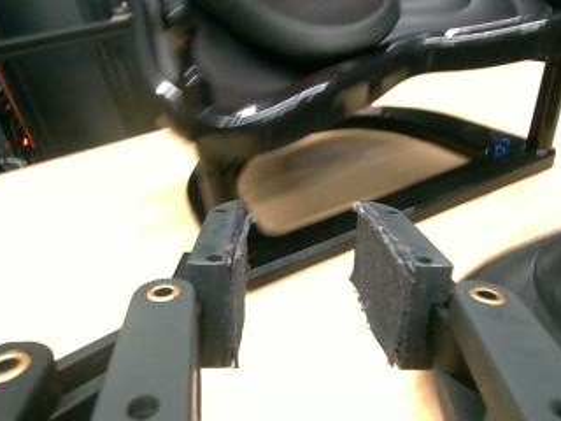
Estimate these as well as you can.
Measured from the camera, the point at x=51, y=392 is five centimetres away.
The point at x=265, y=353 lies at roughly nineteen centimetres from the camera.
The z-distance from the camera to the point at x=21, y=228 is thirty-four centimetres.
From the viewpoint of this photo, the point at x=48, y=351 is six centimetres away.
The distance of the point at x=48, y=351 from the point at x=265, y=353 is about fifteen centimetres.
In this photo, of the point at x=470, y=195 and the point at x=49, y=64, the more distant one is the point at x=49, y=64.
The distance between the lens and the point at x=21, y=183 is forty-three centimetres.
